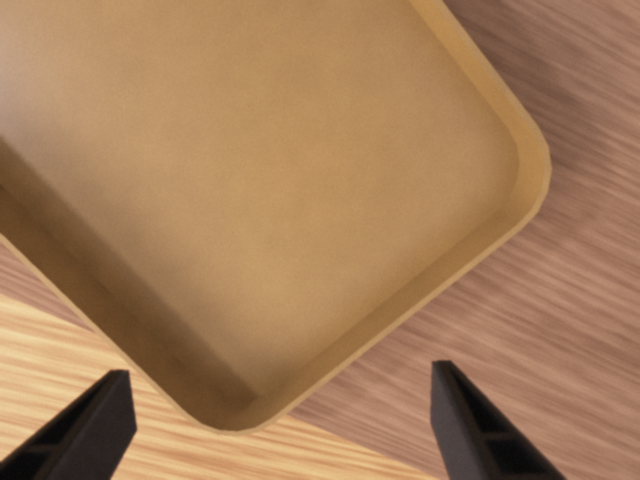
[INFO] camera-to-tray at <254, 181> distance: 7.8 in.
[INFO] point <499, 441> camera range: 3.4 in.
[INFO] point <156, 428> depth value: 9.0 in.
[INFO] the tray at <254, 181> to point <461, 200> dist: 3.1 in.
[INFO] point <461, 200> depth value: 7.8 in.
[INFO] point <606, 273> camera range: 8.2 in.
[INFO] point <419, 23> depth estimate: 7.3 in.
